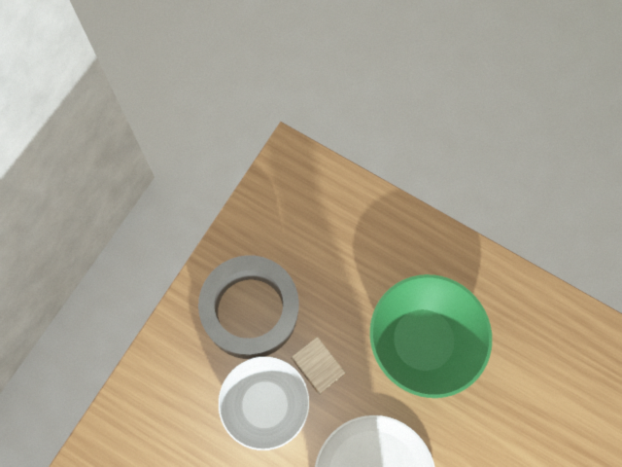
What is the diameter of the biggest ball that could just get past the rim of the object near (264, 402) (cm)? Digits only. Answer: 9.3
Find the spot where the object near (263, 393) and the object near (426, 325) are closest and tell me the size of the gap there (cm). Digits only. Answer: 8.2
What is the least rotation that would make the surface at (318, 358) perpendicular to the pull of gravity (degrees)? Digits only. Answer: 0
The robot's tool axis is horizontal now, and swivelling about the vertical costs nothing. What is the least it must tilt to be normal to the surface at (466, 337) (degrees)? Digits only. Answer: 39
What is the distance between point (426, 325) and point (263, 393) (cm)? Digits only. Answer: 20.4
